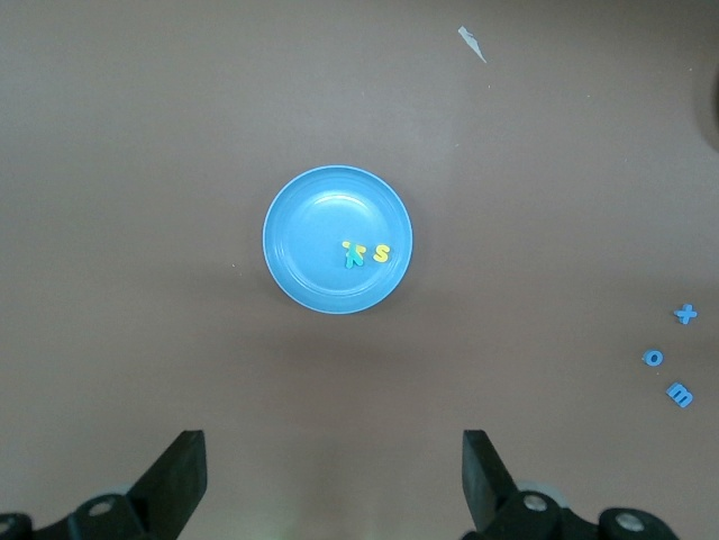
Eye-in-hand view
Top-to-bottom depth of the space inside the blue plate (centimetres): 2.0 cm
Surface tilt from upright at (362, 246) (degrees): 82°
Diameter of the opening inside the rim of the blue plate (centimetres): 18.5 cm
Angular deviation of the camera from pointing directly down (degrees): 10°
